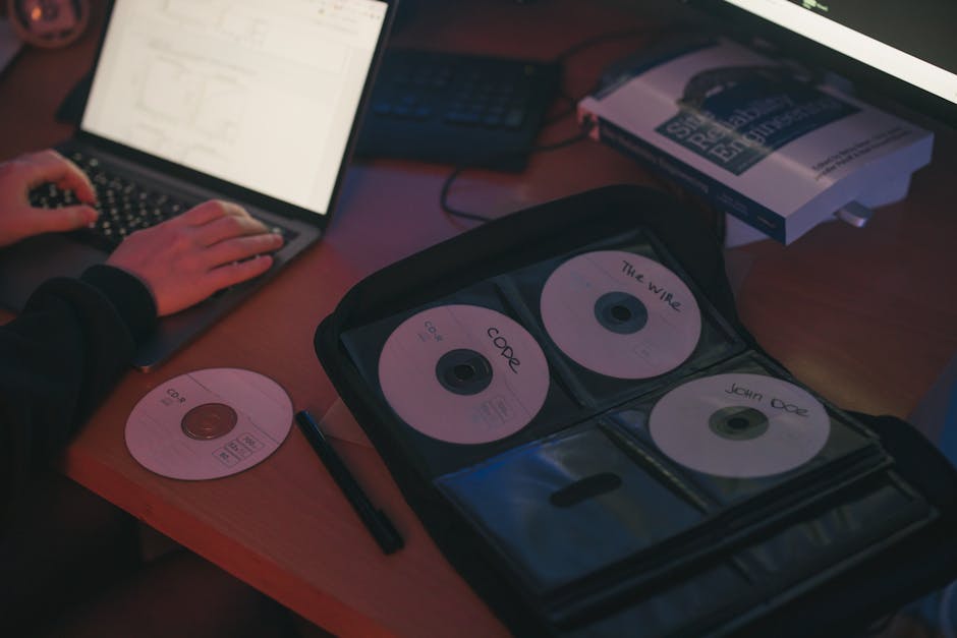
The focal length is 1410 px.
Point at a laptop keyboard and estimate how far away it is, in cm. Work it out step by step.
Pixel: (119, 205)
Edge pixels: (32, 190), (294, 233)
Span in pixels = sqrt((294 - 32)^2 + (233 - 190)^2) = 266 px
True span ≈ 22.3 cm
Distance from the camera = focal length * true span / span in pixels = 1410 * 22.3 / 266 = 118.2 cm
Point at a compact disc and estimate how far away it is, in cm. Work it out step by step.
Pixel: (740, 424)
Edge pixels: (649, 422), (830, 428)
Span in pixels = sqrt((830 - 649)^2 + (428 - 422)^2) = 181 px
True span ≈ 12.0 cm
Distance from the camera = focal length * true span / span in pixels = 1410 * 12.0 / 181 = 93.5 cm
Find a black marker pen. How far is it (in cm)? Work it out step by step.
Pixel: (350, 486)
Edge pixels: (298, 412), (396, 549)
Span in pixels = sqrt((396 - 298)^2 + (549 - 412)^2) = 168 px
True span ≈ 11.5 cm
Distance from the camera = focal length * true span / span in pixels = 1410 * 11.5 / 168 = 96.5 cm
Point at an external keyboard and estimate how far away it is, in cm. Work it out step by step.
Pixel: (456, 108)
Edge pixels: (367, 114), (550, 102)
Span in pixels = sqrt((550 - 367)^2 + (114 - 102)^2) = 183 px
True span ≈ 16.3 cm
Distance from the camera = focal length * true span / span in pixels = 1410 * 16.3 / 183 = 125.6 cm
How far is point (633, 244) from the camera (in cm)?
104.9
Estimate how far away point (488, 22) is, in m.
1.383
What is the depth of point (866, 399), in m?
1.013
